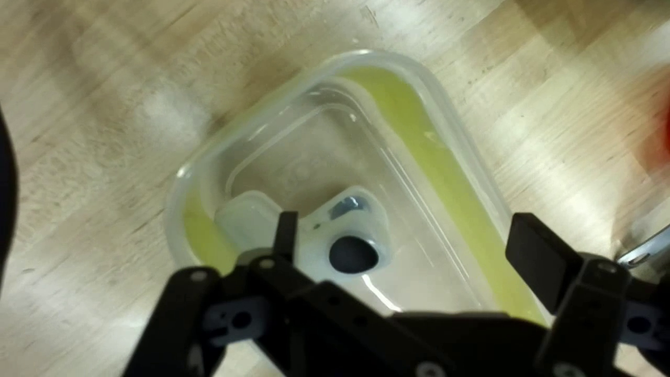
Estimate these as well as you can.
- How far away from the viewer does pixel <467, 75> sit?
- About 20.9 centimetres from the camera.
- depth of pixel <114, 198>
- 18.7 centimetres from the camera.
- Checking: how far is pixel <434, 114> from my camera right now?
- That's 20.4 centimetres.
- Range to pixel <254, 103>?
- 18.9 centimetres.
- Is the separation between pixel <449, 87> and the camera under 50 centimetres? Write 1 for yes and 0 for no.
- 1
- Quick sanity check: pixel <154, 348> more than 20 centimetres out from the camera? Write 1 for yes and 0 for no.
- 0
